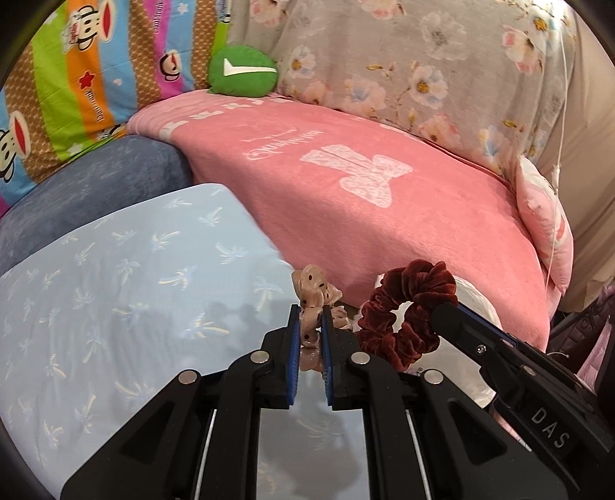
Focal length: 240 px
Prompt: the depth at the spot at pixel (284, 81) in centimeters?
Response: 94.5

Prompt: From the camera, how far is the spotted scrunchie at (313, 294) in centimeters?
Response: 11.8

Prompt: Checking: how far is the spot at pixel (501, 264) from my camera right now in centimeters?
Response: 37.1

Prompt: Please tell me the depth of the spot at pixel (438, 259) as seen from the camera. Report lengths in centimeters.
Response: 36.2

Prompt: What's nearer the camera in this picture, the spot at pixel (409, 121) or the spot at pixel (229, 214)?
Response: spot at pixel (229, 214)

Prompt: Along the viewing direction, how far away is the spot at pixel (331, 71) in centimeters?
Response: 81.5

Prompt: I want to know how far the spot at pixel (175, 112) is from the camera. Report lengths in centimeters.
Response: 65.6

